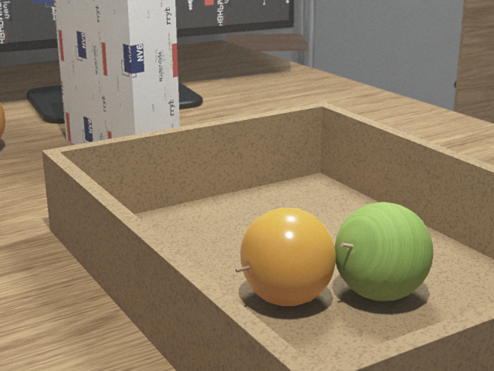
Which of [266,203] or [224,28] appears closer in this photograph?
[266,203]

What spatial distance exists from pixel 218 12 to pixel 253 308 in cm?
66.2

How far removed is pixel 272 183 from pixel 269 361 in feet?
1.396

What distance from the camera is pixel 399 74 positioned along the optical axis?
12.967 ft

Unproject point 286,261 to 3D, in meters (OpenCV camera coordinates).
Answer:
(0.027, 0.051, 0.541)

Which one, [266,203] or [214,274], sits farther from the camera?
[266,203]

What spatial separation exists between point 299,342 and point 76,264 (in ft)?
0.699

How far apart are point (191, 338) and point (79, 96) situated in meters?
0.493

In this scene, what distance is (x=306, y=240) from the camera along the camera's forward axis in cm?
54.5

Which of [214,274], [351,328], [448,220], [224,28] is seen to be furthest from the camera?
[224,28]

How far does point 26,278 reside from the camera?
2.060ft

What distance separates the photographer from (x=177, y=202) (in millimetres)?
760

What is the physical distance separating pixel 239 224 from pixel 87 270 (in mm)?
148

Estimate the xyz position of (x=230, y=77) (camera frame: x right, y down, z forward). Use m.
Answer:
(-0.026, -0.169, 1.255)

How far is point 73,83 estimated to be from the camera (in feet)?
2.974

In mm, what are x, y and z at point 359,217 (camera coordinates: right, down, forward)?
(80, 23, 567)

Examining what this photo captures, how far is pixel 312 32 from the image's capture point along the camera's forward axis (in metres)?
2.212

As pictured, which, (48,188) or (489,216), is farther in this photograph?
(48,188)

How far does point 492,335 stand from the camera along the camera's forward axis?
0.427m

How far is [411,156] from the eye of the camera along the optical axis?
71.1 centimetres

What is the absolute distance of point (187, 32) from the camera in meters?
1.135

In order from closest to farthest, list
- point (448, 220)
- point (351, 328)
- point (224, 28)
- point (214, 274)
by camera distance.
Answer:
point (351, 328) < point (214, 274) < point (448, 220) < point (224, 28)

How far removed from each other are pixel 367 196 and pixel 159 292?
32.5cm
